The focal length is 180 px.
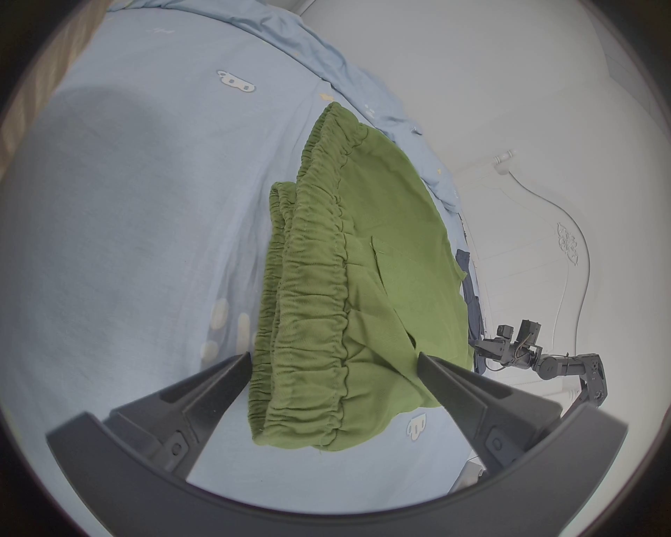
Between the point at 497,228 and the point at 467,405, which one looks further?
the point at 497,228

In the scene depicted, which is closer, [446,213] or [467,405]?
[467,405]

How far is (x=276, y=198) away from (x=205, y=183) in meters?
0.05

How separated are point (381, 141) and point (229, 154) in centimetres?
11.6

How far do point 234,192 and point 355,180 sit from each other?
8.9cm

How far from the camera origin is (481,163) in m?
0.96

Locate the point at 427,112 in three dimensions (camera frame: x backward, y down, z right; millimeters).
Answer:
(-1083, -1263, 747)

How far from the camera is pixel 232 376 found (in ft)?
0.22

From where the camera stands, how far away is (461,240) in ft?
2.54

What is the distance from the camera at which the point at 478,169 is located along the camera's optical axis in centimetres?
96.6

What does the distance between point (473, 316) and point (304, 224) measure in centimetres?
65.1

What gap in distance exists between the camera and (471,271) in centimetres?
77.1

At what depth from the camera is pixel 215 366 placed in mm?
65

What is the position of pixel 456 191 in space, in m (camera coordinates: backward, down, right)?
(-0.757, -0.382, 0.600)

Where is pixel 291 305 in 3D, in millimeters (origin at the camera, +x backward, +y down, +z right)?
(-71, 15, -18)

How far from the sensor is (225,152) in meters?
0.11

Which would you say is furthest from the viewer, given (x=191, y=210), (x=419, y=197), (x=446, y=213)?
(x=446, y=213)

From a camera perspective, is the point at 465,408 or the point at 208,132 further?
the point at 208,132

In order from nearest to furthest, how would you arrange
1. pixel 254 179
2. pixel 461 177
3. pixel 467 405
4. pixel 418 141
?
1. pixel 467 405
2. pixel 254 179
3. pixel 418 141
4. pixel 461 177

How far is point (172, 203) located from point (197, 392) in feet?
0.32

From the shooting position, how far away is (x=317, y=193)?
8.7 centimetres

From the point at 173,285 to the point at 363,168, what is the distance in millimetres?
146

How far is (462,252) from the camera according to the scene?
1.940ft
